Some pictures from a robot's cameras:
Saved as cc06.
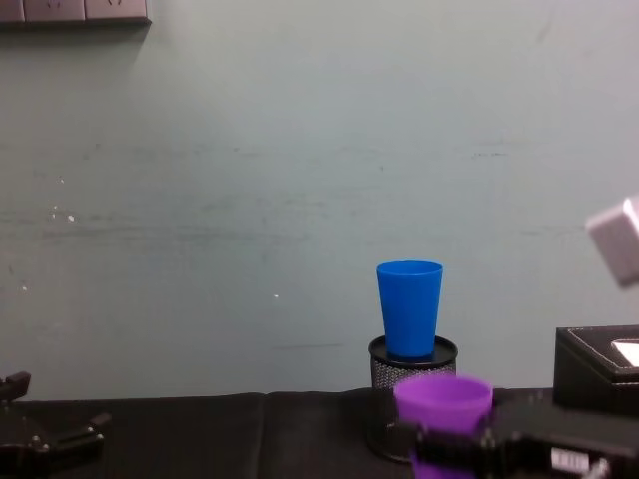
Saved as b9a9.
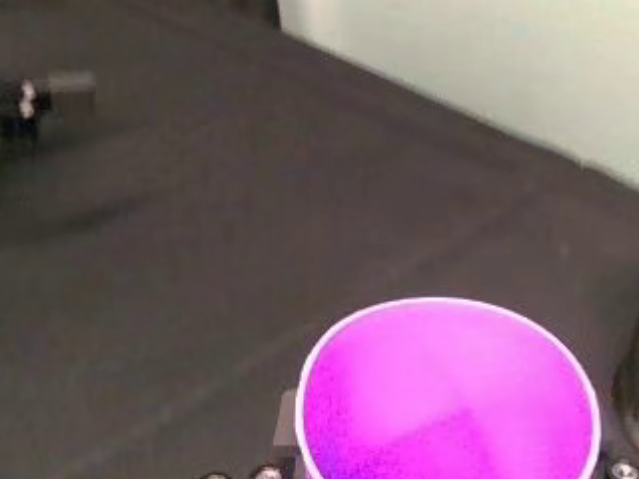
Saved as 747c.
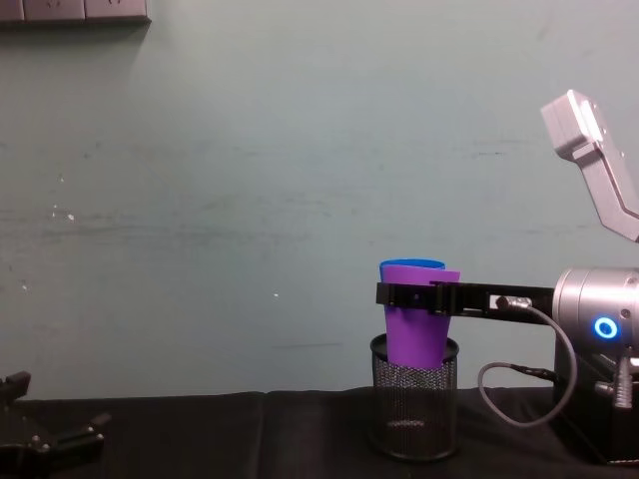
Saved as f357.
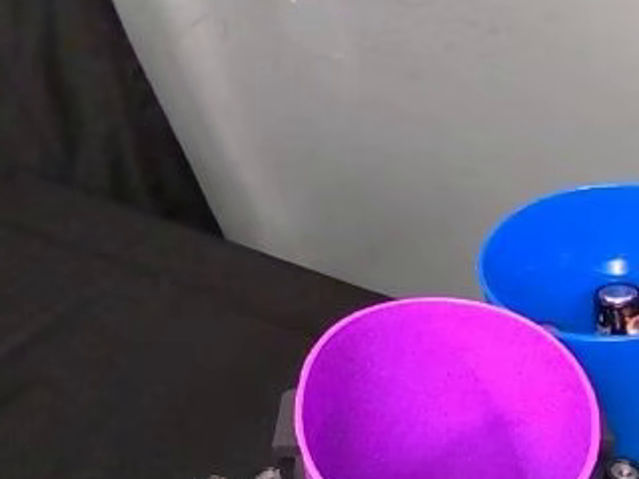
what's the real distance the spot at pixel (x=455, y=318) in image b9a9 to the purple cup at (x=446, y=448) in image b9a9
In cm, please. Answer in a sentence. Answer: The segment joining the spot at pixel (x=455, y=318) in image b9a9 and the purple cup at (x=446, y=448) in image b9a9 has a length of 3.1 centimetres.
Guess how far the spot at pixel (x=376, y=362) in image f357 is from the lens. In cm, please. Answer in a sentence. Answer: From the lens, the spot at pixel (x=376, y=362) in image f357 is about 15.9 centimetres away.
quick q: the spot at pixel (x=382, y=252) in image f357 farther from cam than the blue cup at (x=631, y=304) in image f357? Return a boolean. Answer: True
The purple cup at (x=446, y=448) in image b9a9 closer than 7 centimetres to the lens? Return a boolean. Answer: False
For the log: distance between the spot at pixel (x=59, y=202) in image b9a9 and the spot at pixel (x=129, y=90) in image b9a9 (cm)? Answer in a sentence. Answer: Taking depth into account, the spot at pixel (x=59, y=202) in image b9a9 and the spot at pixel (x=129, y=90) in image b9a9 are 14.4 centimetres apart.
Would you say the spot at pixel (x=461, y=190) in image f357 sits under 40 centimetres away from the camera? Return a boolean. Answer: False
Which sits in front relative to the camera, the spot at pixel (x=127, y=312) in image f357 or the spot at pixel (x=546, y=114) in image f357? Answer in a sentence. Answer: Of the spot at pixel (x=127, y=312) in image f357 and the spot at pixel (x=546, y=114) in image f357, the lower depth value goes to the spot at pixel (x=127, y=312) in image f357.
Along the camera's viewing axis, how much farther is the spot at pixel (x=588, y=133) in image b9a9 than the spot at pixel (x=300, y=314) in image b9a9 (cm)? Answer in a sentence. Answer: From the viewpoint, the spot at pixel (x=588, y=133) in image b9a9 is farther than the spot at pixel (x=300, y=314) in image b9a9 by approximately 44.3 centimetres.
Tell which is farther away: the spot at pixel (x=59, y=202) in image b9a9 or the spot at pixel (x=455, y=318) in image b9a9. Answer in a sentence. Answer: Of the spot at pixel (x=59, y=202) in image b9a9 and the spot at pixel (x=455, y=318) in image b9a9, the camera is farther from the spot at pixel (x=59, y=202) in image b9a9.
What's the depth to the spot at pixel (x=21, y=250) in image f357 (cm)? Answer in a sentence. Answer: From where the picture was taken, the spot at pixel (x=21, y=250) in image f357 is about 66.9 centimetres away.
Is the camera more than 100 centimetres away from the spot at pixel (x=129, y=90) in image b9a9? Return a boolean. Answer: False
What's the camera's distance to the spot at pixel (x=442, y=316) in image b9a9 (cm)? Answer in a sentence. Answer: By my estimate, the spot at pixel (x=442, y=316) in image b9a9 is 15.7 centimetres from the camera.
